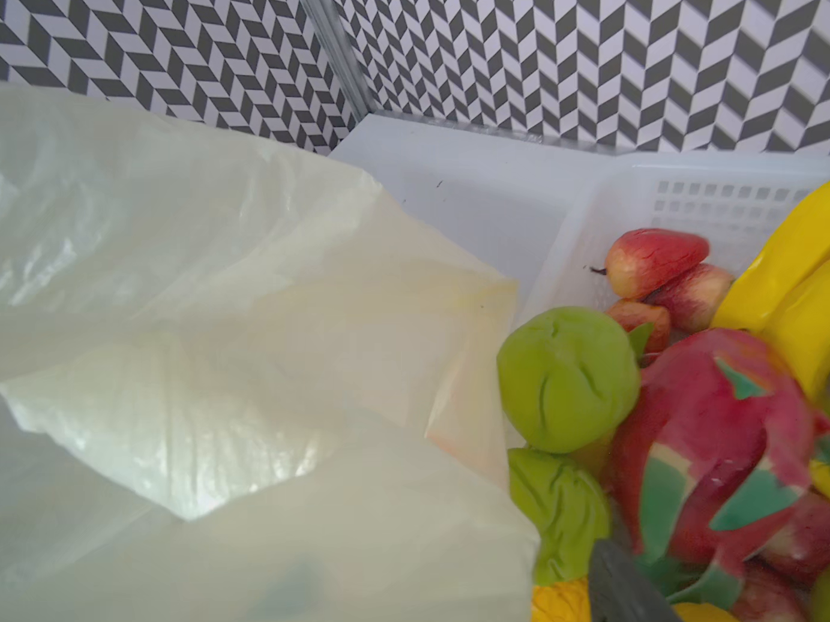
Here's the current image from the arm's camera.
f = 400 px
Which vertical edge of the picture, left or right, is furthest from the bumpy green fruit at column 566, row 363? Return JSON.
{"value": "left"}
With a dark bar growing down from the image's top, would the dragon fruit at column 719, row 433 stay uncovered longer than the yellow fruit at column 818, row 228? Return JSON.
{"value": "yes"}
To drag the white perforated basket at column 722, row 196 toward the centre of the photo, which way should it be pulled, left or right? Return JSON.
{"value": "left"}
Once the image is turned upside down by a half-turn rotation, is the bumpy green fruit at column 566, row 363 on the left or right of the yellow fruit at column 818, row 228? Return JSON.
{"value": "right"}
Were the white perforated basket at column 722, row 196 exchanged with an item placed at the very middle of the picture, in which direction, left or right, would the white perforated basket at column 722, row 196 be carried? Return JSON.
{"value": "left"}
